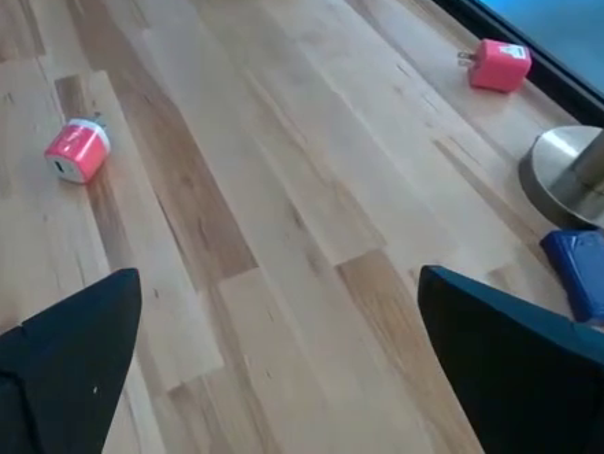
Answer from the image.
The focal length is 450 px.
What's the depth of the metal stand @ x=599, y=184 in this frame? Roughly is fine.
Answer:
Roughly 307 mm.
In the photo, does the metal stand @ x=599, y=184 appear to the left of the hand? True or false?
Answer:
False.
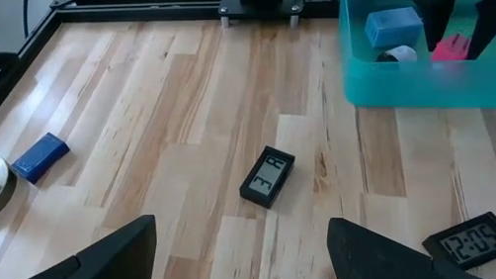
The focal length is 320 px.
What's the depth of the small black clock @ x=478, y=240 in this frame? Roughly is fine.
Answer:
Roughly 266 mm.
In the photo, does the small black clock @ x=478, y=240 appear to the left of the hand? True or false?
Answer:
False.
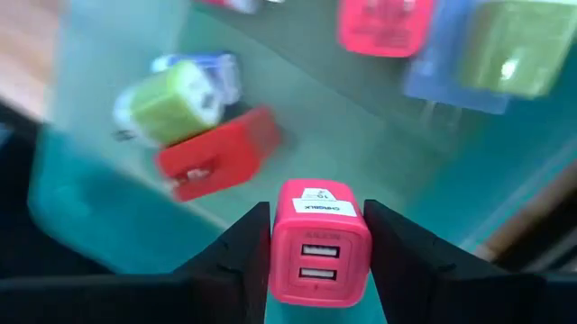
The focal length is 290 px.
What's the depth of the teal translucent plastic bin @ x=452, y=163 in this frame? Roughly is fine.
Answer:
Roughly 184 mm.
In the photo, does the teal translucent plastic bin appear to the left of the hand? True or false?
Answer:
False.
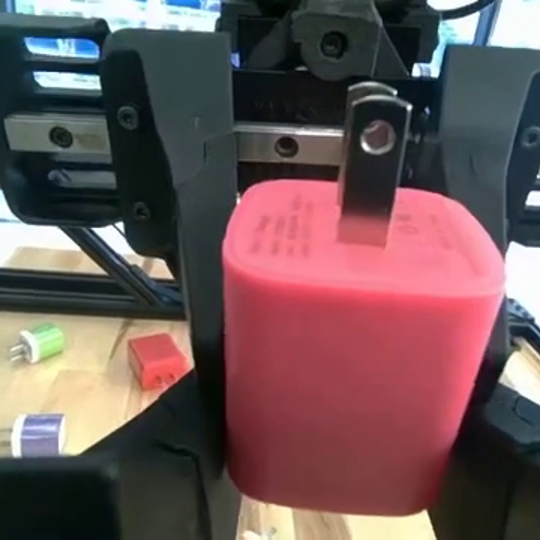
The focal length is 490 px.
What's the depth of the red block @ x=156, y=357 in this frame? Roughly is fine.
Answer:
Roughly 488 mm.
In the photo, does the red block @ x=156, y=357 appear to the left of the hand? True or false?
Answer:
True.
